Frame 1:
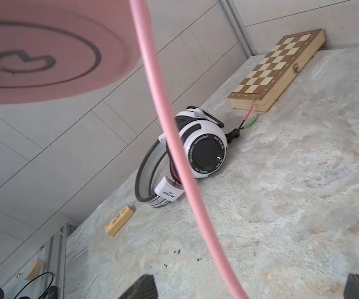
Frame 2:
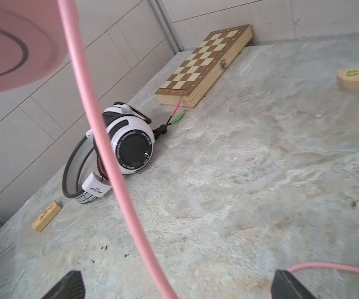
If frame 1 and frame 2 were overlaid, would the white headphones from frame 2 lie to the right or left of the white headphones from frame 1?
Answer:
Left
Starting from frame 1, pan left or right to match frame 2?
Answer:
Right
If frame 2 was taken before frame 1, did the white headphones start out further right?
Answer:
No
